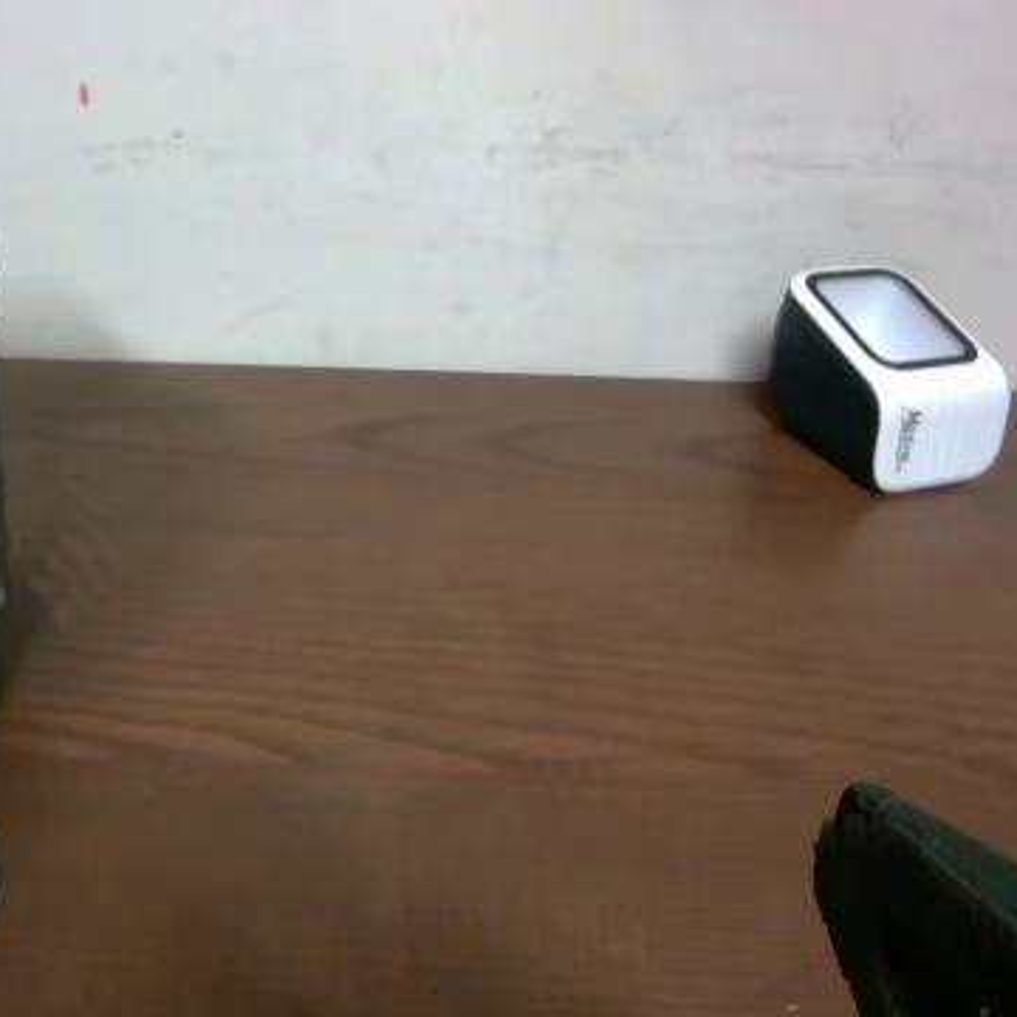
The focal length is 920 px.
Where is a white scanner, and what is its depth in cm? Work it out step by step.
Pixel: (891, 416)
Opposite edges: (785, 293), (977, 476)
Span in the image = √((977 − 785)² + (476 − 293)²) = 265 px
Actual span ≈ 14.3 cm
Depth = focal length × actual span ÷ span in the image = 920 × 14.3 ÷ 265 = 49.6 cm
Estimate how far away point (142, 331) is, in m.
0.60
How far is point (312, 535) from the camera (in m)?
0.45
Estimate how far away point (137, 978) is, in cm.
25.1
